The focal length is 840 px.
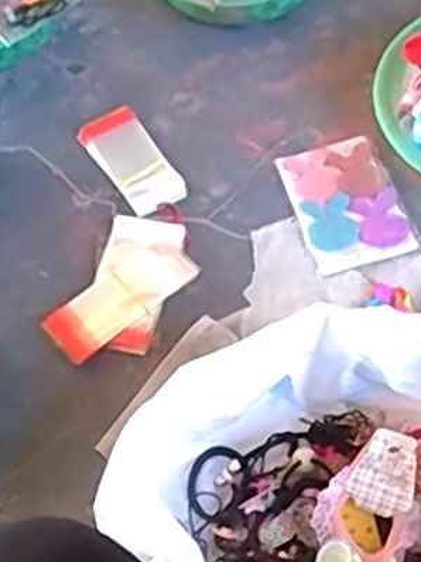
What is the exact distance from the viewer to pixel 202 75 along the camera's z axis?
34.46 inches

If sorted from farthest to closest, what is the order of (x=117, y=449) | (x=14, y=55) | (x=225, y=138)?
(x=14, y=55)
(x=225, y=138)
(x=117, y=449)

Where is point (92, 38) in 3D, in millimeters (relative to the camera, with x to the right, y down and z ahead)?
(-125, -257, 923)

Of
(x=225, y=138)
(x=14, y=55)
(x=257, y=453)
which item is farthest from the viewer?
(x=14, y=55)

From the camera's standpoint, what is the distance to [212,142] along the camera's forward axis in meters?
0.82

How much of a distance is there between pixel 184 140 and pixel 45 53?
0.20 m

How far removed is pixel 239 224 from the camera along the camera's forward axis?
30.22 inches

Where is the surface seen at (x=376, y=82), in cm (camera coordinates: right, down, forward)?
(14.9, -17.7, 75.1)

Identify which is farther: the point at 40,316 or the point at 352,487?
the point at 40,316

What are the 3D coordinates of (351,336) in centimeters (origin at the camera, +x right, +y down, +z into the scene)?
(8.9, 3.5, 52.4)

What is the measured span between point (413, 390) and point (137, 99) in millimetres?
458

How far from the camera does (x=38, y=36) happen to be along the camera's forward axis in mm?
908

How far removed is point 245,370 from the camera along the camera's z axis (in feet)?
1.74

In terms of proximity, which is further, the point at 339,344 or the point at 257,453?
the point at 257,453

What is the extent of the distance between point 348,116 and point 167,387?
1.350 feet

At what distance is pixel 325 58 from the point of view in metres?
0.86

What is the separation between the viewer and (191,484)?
62.7cm

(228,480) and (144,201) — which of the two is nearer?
(228,480)

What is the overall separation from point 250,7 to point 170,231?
0.26 meters

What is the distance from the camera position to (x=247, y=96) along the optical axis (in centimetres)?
85.2

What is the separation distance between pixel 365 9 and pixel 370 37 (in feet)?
0.14

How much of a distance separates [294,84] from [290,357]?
398 mm

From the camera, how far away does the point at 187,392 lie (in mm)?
513
